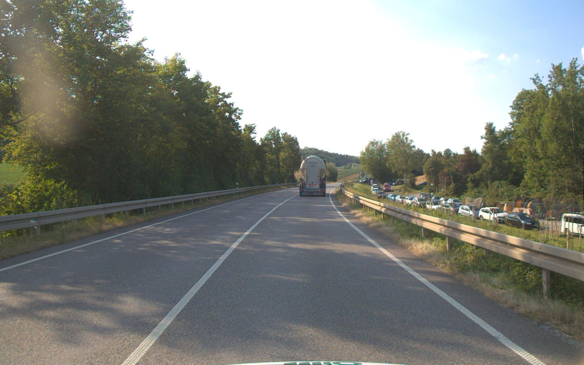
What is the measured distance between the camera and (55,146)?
22.1 m

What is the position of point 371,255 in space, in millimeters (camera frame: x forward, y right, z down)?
(10604, 1608, 1565)

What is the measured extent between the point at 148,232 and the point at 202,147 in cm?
2808

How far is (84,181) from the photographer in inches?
922

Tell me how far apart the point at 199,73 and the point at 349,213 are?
16.7 m

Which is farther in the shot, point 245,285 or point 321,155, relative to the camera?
point 321,155

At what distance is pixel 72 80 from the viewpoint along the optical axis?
1920 centimetres

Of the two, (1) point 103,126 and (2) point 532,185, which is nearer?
(1) point 103,126

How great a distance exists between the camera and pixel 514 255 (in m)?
7.34

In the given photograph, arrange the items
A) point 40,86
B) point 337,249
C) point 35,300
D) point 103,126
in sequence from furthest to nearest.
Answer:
point 103,126, point 40,86, point 337,249, point 35,300

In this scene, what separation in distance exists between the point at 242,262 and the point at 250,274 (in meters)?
1.28

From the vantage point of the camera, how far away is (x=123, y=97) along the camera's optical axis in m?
23.1

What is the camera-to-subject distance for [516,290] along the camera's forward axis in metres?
6.76

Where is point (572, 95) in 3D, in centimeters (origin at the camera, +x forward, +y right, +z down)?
(6770, 3801, -1102)

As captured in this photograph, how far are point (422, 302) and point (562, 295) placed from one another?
1840 mm

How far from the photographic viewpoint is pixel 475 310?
6026mm

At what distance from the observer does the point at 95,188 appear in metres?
23.1

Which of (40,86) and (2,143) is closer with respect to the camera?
(40,86)

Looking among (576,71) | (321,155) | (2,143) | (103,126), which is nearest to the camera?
(2,143)

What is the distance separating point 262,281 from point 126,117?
18.3 meters

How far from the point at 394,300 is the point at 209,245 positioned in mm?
6306

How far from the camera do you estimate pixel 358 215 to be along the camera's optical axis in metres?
22.5

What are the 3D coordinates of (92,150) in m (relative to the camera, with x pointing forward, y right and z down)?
(23.42, -9.75, -1.34)
